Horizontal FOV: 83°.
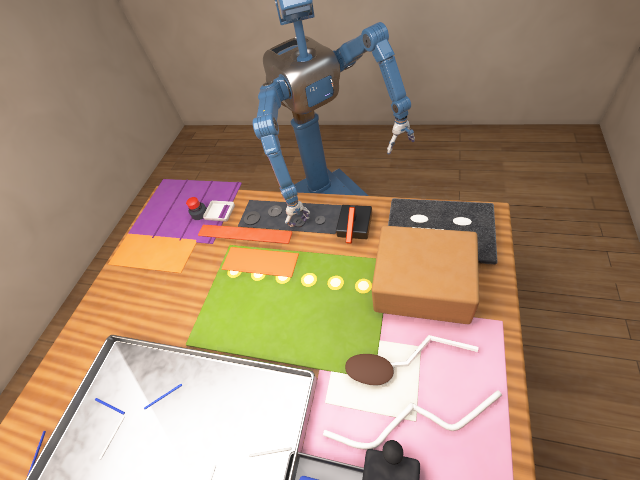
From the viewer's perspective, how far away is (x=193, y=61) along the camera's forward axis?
134.28 inches

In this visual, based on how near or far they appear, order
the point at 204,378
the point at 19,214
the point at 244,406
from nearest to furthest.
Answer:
the point at 244,406
the point at 204,378
the point at 19,214

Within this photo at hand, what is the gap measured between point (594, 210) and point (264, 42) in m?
2.870

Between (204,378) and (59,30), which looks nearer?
(204,378)

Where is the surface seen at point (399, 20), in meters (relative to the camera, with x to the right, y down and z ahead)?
(0.598, -1.651, 2.743)

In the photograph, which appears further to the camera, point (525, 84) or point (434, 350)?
point (525, 84)

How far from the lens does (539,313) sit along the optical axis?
218.9cm

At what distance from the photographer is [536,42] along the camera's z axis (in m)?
2.661

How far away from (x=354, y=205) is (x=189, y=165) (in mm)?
2416

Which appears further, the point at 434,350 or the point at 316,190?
the point at 316,190

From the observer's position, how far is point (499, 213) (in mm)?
1796

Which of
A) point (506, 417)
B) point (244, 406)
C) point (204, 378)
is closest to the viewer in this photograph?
point (506, 417)

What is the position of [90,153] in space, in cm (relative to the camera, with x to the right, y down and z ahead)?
(-186.7, -70.4, 296.7)

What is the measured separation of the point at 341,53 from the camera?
1.853m

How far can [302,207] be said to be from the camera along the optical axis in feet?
6.101

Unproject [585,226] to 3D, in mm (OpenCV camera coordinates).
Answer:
(1812, -92, 2490)

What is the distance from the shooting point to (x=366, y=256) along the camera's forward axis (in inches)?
69.82

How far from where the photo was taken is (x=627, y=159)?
257.8 centimetres

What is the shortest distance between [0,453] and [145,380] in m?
0.622

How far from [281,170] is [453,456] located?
1.298 metres

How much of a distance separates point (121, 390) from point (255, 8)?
2.845 meters

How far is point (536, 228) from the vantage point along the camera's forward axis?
8.345 ft

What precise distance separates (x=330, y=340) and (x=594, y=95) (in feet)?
9.670
